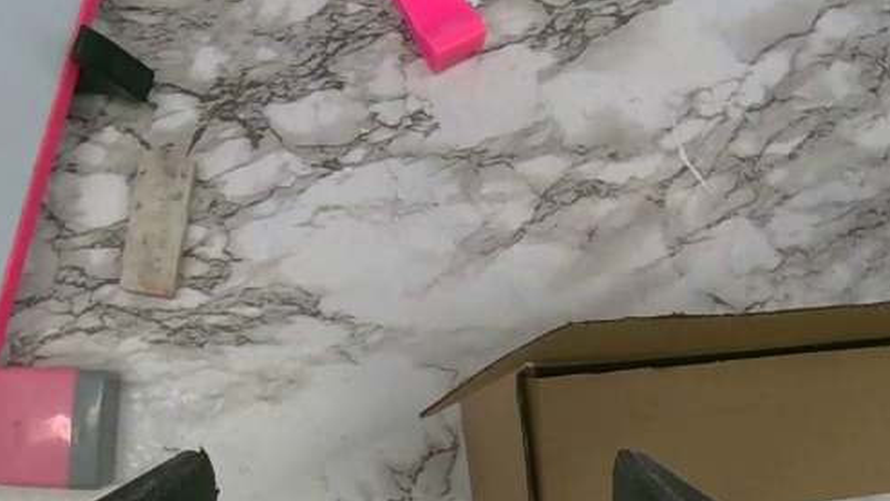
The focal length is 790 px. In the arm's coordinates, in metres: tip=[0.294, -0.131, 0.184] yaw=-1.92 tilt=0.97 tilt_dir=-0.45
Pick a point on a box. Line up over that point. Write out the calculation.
Box: at (827, 404)
Spot straight below the gripper: (359, 454)
Gap right in the image: about 0.142 m
Gap up in the image: about 0.017 m
Image right, in the arm's axes = (cos(yaw), sin(yaw)) = (cos(-1.92), sin(-1.92)) = (-0.342, -0.940)
Image up, in the arm's axes = (-sin(yaw), cos(yaw)) = (0.940, -0.342)
Move = gap right * image right + gap up * image up = 0.142 * (-0.342, -0.940) + 0.017 * (0.940, -0.342) = (-0.033, -0.139) m
New position = tip + move = (0.294, -0.131) + (-0.033, -0.139) = (0.261, -0.270) m
Distance to move = sqrt((-0.033)^2 + (-0.139)^2) = 0.143 m
Already lined up (within 0.02 m)? 0.143 >= 0.02, so no
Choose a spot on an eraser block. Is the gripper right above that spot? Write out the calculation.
Eraser block: at (33, 424)
Spot straight below the gripper: (359, 454)
Gap right in the image: about -0.117 m
Gap up in the image: about 0.011 m
Image right, in the arm's axes = (cos(yaw), sin(yaw)) = (cos(-1.92), sin(-1.92)) = (-0.342, -0.940)
Image up, in the arm's axes = (-sin(yaw), cos(yaw)) = (0.940, -0.342)
Move = gap right * image right + gap up * image up = -0.117 * (-0.342, -0.940) + 0.011 * (0.940, -0.342) = (0.050, 0.106) m
New position = tip + move = (0.294, -0.131) + (0.050, 0.106) = (0.344, -0.025) m
Distance to move = sqrt(0.050^2 + 0.106^2) = 0.117 m
Lined up (within 0.02 m)? 0.117 >= 0.02, so no
